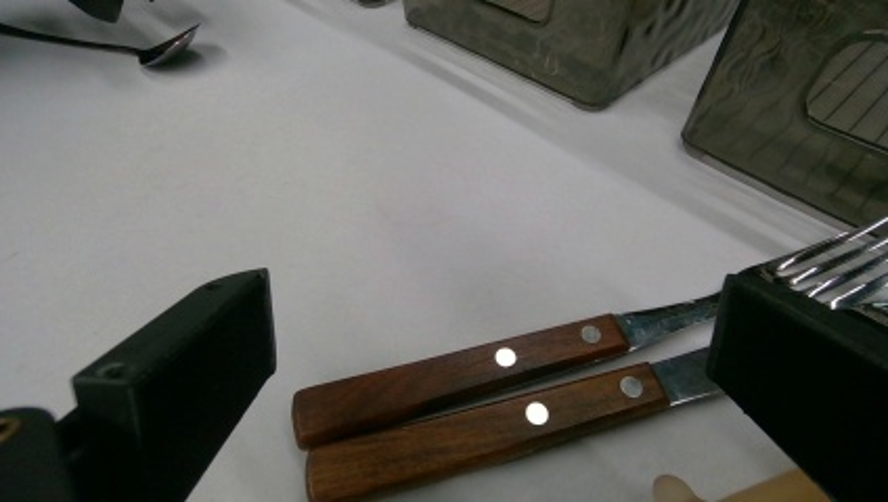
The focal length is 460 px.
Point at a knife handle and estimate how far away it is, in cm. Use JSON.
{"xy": [350, 406], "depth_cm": 12.2}
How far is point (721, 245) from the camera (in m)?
0.163
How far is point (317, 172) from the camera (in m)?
0.200
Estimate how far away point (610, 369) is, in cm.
13.5
